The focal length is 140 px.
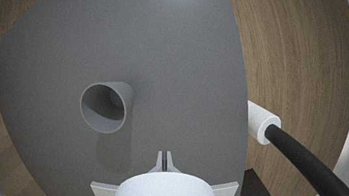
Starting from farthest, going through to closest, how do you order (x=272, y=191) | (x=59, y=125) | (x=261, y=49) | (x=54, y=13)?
1. (x=272, y=191)
2. (x=261, y=49)
3. (x=59, y=125)
4. (x=54, y=13)

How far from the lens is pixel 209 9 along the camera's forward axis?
0.26m

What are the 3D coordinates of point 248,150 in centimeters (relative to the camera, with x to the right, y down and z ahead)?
(76.4, 52.3, 121.6)

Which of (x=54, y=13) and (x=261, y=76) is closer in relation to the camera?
(x=54, y=13)

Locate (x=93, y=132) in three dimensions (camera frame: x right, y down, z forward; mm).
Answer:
(-215, 91, 317)

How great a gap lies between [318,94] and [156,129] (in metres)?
2.09

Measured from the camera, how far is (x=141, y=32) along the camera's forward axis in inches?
10.48

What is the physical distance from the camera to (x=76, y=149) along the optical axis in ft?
1.08

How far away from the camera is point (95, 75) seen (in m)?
0.28

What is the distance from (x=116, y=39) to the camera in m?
0.27

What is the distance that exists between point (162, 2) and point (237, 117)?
12.66 inches

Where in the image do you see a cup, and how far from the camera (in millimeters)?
(106,105), 271 millimeters

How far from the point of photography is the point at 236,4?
0.89 m

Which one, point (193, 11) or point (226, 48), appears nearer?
point (193, 11)

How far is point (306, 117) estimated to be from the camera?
1175 mm

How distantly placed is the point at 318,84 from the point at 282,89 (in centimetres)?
77.0

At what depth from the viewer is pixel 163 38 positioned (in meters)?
0.27

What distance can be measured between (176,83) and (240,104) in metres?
0.16
